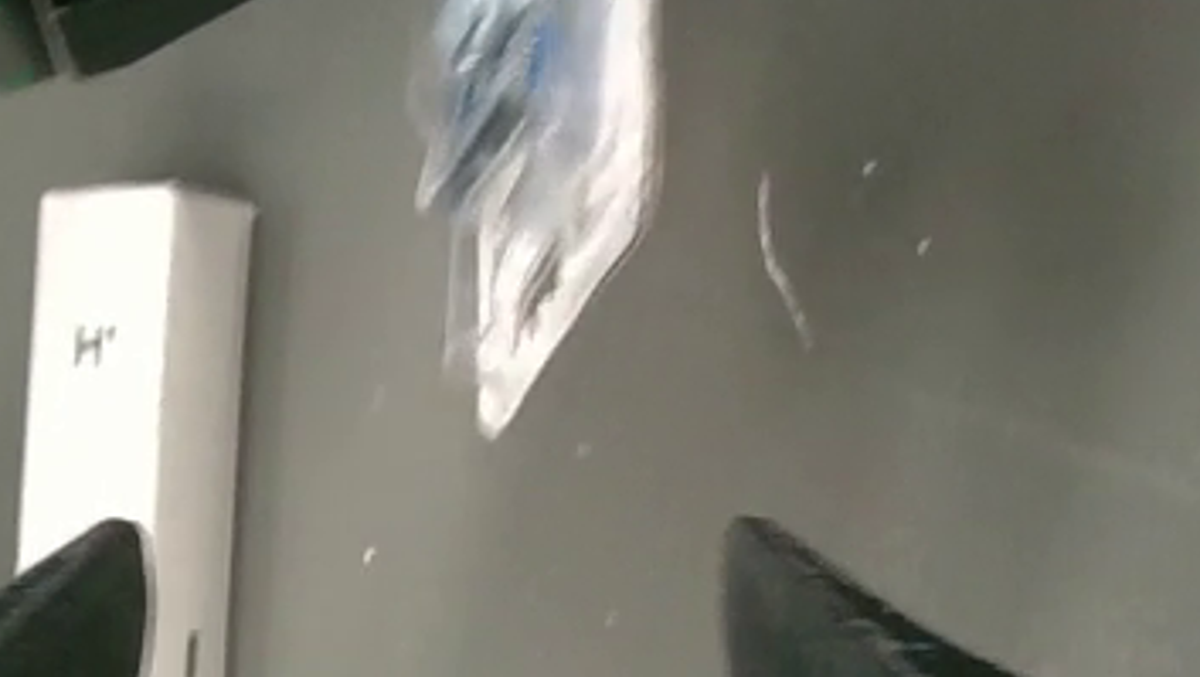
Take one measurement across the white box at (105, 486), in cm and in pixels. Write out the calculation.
Real size ≈ 6.2 cm
Opposite edges: (21, 482), (232, 494)
Size in pixels = √((232 − 21)² + (494 − 482)²) = 211 px
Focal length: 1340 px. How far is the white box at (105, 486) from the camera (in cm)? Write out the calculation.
Distance from the camera = focal length × real size / size in pixels = 1340 × 6.2 / 211 = 39.4 cm
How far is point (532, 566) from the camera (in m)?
0.329
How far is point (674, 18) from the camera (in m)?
0.315
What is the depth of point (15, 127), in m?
0.460
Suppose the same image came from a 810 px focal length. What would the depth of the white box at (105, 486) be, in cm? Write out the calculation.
Distance from the camera = focal length × real size / size in pixels = 810 × 6.2 / 211 = 23.8 cm
